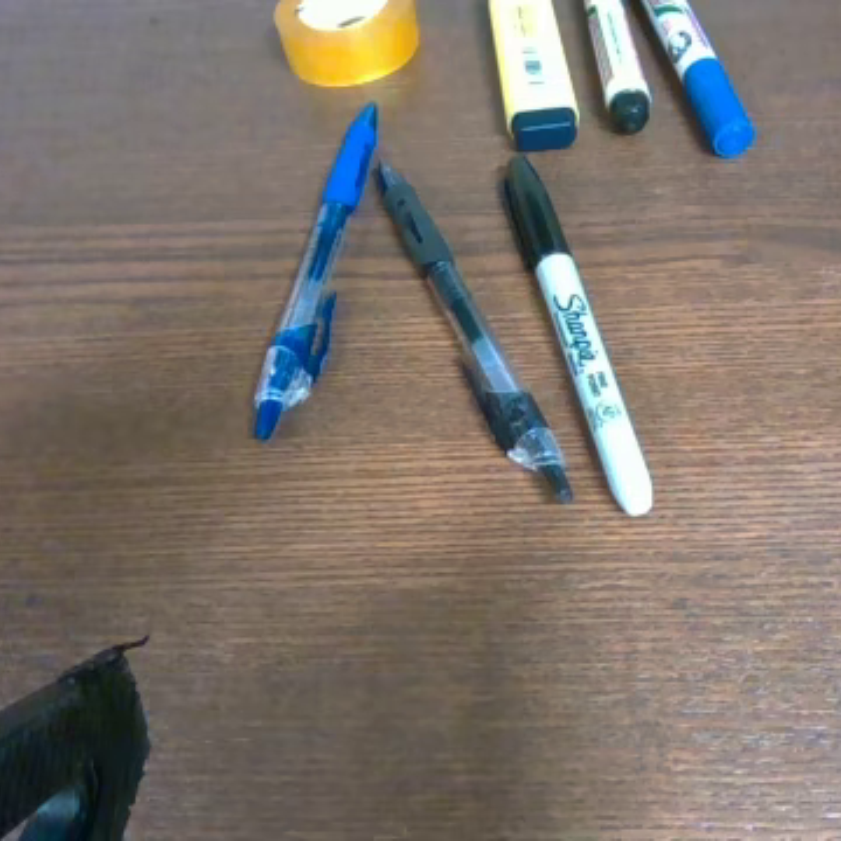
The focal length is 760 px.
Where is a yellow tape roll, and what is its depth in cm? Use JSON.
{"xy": [349, 38], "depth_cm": 29.0}
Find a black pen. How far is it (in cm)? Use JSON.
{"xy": [510, 409], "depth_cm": 21.2}
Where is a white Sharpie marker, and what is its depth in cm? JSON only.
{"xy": [531, 211], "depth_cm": 24.6}
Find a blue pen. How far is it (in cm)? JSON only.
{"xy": [302, 339], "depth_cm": 22.7}
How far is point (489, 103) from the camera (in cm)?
29.2
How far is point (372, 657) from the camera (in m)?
0.185
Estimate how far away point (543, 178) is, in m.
0.270
